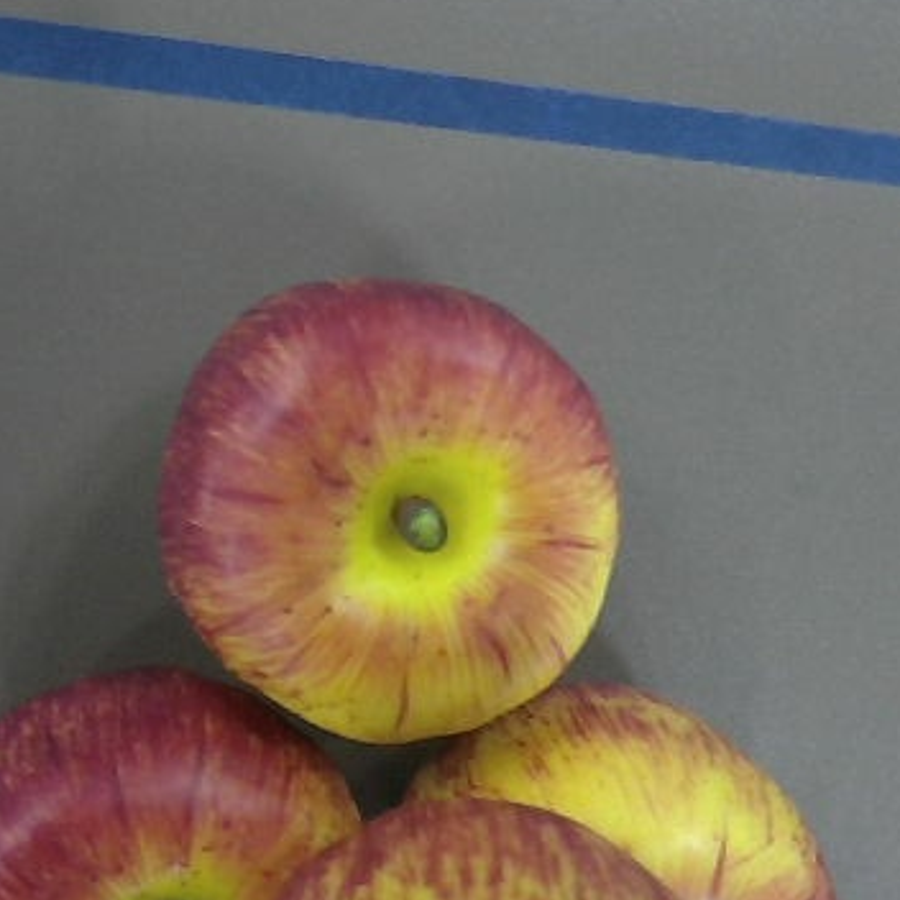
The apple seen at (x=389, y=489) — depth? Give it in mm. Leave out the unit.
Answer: 163
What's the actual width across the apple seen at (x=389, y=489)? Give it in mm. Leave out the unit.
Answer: 65
